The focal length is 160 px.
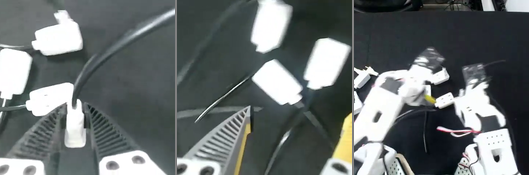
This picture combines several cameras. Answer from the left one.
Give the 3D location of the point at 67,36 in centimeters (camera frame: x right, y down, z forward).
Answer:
(-2.4, -6.2, 20.1)

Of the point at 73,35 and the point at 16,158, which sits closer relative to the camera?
the point at 16,158

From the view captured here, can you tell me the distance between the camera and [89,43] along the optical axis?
21.9 centimetres

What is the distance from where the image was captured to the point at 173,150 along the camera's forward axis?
0.186m

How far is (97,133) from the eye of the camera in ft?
0.325

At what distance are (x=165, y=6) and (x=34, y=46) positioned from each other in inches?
7.45

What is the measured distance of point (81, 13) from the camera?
0.757ft

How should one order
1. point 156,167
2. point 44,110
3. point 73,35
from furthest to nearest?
point 73,35
point 44,110
point 156,167

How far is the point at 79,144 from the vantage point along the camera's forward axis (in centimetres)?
12.6

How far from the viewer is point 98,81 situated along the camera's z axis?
8.14 inches

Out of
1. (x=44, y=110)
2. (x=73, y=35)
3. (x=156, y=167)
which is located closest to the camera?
(x=156, y=167)

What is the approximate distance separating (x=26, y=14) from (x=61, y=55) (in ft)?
0.263

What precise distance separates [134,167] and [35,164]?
4.4 centimetres

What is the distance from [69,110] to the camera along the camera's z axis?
11.8 cm

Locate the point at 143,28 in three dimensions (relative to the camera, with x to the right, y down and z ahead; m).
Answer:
(0.022, -0.023, 0.063)

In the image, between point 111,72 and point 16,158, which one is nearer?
point 16,158

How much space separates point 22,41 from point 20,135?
121 millimetres

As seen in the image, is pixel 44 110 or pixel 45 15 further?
pixel 45 15

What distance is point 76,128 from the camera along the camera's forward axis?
0.388 ft

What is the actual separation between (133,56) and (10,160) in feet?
0.603

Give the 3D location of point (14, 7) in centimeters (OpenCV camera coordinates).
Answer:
(-10.3, -11.2, 23.5)

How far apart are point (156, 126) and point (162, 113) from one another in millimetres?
18

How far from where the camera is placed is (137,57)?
0.214 meters
